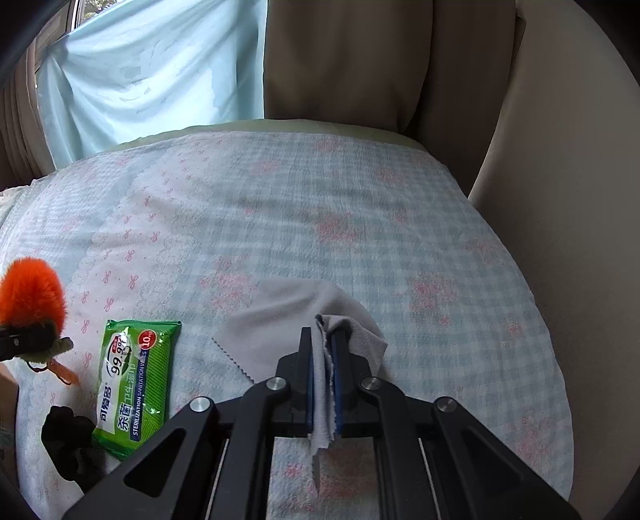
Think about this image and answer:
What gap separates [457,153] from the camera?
0.48 metres

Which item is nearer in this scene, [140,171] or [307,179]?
[307,179]

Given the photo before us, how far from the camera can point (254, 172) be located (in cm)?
30.7

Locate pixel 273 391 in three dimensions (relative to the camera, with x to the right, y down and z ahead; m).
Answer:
(-0.015, 0.038, 0.072)

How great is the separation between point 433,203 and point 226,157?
31.4cm

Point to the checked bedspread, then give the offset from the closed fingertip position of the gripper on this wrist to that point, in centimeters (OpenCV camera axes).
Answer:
[320, 200], offset (-0.1, -11.9, 13.8)

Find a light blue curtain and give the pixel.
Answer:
(152, 68)

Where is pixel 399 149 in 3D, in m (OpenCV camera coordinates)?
(0.142, -0.224, 0.384)

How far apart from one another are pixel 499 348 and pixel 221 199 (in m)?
0.32

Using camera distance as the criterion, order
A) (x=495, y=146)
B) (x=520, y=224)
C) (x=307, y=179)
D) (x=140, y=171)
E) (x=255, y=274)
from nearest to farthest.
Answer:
(x=255, y=274) → (x=307, y=179) → (x=140, y=171) → (x=520, y=224) → (x=495, y=146)

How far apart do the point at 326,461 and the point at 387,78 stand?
2.015 ft

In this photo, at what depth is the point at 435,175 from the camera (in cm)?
33.3

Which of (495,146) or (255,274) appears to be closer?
(255,274)

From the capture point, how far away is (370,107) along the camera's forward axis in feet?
1.51

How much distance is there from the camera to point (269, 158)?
1.100 feet

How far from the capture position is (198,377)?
0.14 m

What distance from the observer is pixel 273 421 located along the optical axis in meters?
0.06

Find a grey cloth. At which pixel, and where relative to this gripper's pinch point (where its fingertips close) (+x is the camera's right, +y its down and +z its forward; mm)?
(288, 316), offset (-23, -7, 35)

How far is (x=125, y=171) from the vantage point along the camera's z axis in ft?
1.10

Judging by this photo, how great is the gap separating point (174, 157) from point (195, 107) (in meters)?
0.48
